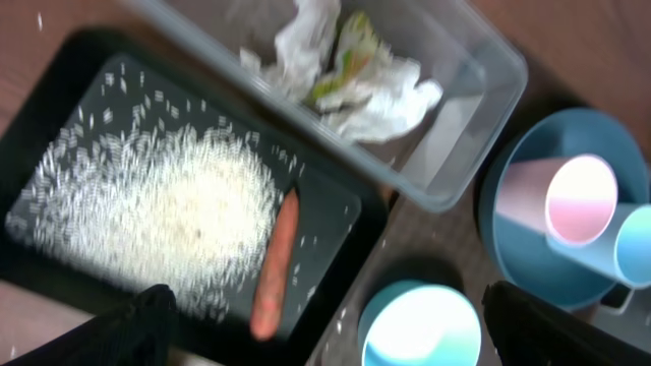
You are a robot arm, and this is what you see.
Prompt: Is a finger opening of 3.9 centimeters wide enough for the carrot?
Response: Yes.

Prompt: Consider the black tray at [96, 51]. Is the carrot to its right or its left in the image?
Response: right

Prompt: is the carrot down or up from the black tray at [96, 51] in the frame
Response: down

